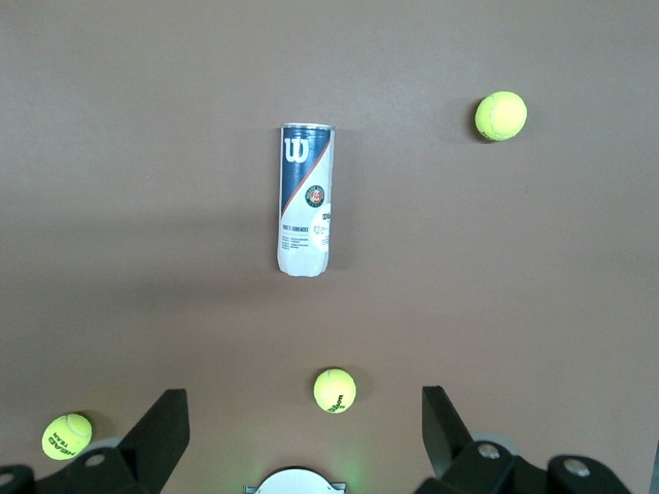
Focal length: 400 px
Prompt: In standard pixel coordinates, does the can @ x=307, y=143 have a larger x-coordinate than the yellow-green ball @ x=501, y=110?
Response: no

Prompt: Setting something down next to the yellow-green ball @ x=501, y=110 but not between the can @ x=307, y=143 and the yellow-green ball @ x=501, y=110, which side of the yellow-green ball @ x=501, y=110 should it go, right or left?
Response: right

